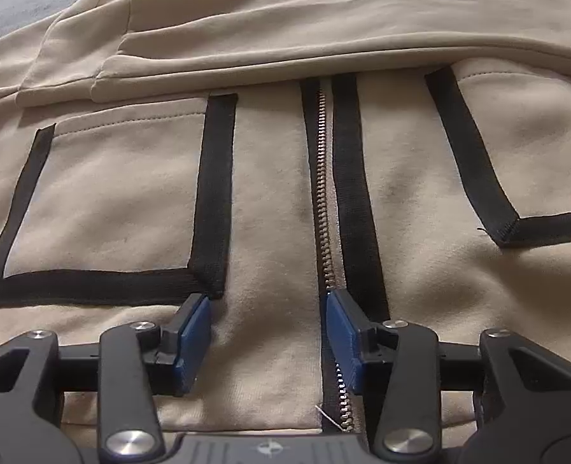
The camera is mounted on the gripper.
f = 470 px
The spot at (476, 111) lies at roughly 0.203 metres from the camera.
The scene depth at the spot at (452, 424) is 0.110 metres.
With the spot at (258, 389) set to zero depth, the spot at (80, 201) sits at 0.061 metres.
The range from the camera to the spot at (88, 416) is 0.118 metres.
